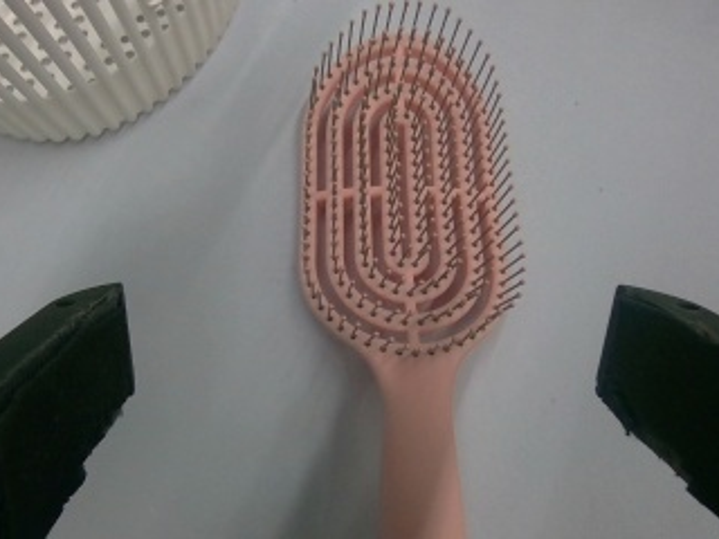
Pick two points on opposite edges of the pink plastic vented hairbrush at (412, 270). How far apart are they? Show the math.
True span ≈ 7.9 cm
Opposite edges: (302, 270), (522, 270)
Apparent span = 522 - 302 = 220 px
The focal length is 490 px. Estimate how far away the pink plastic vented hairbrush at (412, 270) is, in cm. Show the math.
Distance = focal length × true span / apparent span = 490 × 7.9 / 220 = 17.6 cm
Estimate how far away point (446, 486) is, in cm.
13.3
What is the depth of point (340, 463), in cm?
15.8
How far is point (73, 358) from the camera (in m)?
0.07
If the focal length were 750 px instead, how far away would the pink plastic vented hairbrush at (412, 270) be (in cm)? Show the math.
Distance = focal length × true span / apparent span = 750 × 7.9 / 220 = 26.9 cm
